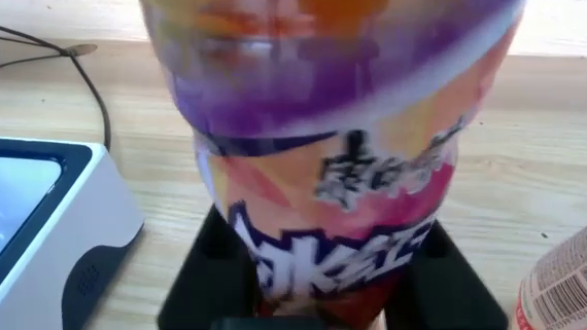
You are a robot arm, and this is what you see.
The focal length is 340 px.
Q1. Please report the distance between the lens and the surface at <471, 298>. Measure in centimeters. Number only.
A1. 7.1

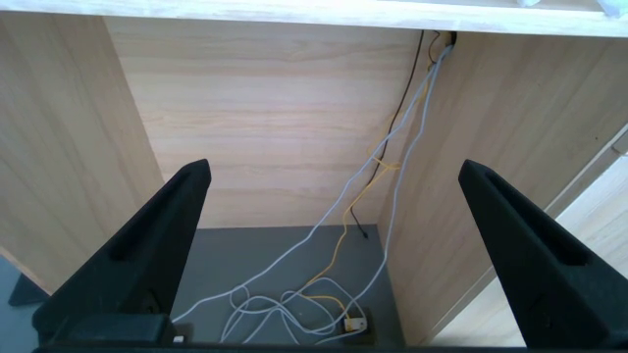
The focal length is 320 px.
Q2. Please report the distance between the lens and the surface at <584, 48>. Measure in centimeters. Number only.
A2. 44.3

